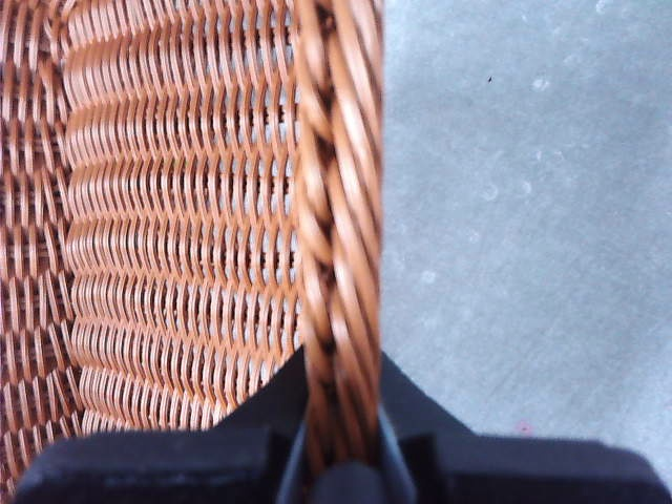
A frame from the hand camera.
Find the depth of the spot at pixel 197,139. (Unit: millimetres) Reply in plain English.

Somewhere near 200 mm.

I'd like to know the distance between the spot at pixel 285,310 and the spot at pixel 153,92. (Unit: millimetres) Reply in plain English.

That's roughly 114 mm.

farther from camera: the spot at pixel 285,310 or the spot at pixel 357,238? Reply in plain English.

The spot at pixel 285,310, I'd say.

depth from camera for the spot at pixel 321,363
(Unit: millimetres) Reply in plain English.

Maybe 87 mm.

